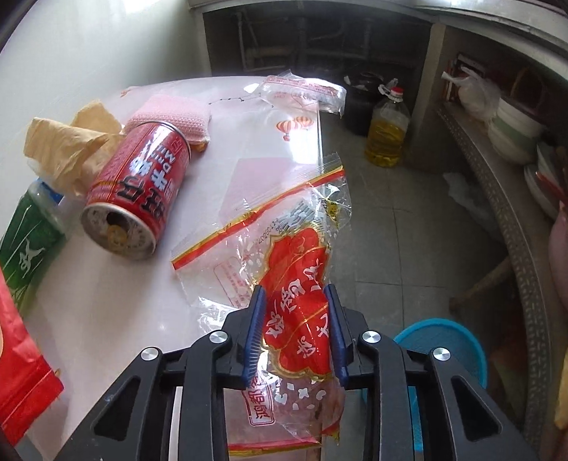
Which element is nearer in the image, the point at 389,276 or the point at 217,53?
the point at 389,276

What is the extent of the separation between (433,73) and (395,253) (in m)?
0.675

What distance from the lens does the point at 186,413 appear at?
0.041 metres

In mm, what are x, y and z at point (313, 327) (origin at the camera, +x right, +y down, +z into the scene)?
(12, 41, 92)

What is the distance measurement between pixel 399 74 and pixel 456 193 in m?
0.768

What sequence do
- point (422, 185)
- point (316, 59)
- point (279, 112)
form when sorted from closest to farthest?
1. point (279, 112)
2. point (422, 185)
3. point (316, 59)

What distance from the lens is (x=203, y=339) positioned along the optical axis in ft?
0.237

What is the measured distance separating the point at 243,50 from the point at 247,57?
2.61 inches

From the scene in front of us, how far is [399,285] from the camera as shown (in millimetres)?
615

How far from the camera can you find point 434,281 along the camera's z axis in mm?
608

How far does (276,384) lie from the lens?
0.285ft

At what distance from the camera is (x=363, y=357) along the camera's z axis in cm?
6.8

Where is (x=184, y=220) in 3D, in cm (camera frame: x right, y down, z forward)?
(-8.1, -0.8, 17.8)

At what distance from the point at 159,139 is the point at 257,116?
0.156 meters

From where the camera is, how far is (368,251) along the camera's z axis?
69.0 cm

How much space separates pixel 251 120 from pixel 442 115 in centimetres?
73.0

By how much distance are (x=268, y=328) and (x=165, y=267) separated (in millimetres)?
94

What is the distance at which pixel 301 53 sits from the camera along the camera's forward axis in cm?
106.0

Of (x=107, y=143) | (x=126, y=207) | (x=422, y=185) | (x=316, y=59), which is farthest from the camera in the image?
(x=316, y=59)

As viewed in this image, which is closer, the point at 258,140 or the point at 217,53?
the point at 258,140

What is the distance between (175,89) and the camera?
1.322 ft

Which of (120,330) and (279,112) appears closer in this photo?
(120,330)

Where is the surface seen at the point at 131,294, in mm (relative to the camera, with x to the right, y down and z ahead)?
(-113, 45, 141)
